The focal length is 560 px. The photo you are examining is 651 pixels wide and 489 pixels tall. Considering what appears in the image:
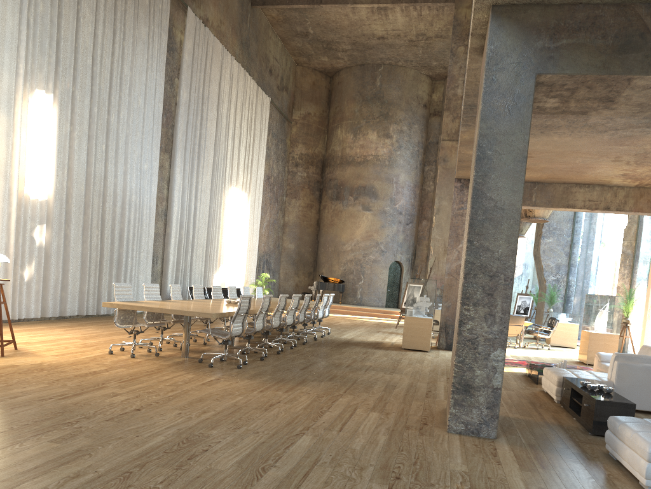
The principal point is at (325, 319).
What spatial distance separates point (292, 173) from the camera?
27.3 m

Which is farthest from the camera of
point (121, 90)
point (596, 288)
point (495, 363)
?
point (596, 288)

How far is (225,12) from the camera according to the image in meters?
18.6

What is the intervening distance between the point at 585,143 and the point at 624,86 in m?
4.26

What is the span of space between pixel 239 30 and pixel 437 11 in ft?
24.0

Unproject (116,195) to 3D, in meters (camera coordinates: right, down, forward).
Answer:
(-4.96, -2.96, 13.26)

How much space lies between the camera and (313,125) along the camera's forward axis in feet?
90.5

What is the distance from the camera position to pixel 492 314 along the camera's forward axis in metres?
5.06

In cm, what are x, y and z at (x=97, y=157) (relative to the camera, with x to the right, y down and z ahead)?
(-508, -362, 1245)

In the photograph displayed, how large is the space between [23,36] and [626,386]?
446 inches

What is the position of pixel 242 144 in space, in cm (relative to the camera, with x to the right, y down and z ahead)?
(-308, -649, 2071)

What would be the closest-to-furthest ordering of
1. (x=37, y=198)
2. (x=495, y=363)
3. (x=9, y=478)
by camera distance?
1. (x=9, y=478)
2. (x=495, y=363)
3. (x=37, y=198)

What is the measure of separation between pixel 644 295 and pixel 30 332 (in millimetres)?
22993

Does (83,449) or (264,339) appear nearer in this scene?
(83,449)

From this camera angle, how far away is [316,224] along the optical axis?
2852 cm

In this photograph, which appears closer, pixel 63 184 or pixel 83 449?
pixel 83 449

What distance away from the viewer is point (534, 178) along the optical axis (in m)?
11.8

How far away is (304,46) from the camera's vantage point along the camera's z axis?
24.7m

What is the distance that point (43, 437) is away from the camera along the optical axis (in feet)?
13.2

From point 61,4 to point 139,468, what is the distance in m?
10.9

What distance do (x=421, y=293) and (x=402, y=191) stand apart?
29.6 metres

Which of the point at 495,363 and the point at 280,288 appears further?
the point at 280,288

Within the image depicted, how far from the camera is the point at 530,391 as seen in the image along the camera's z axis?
7.93 metres
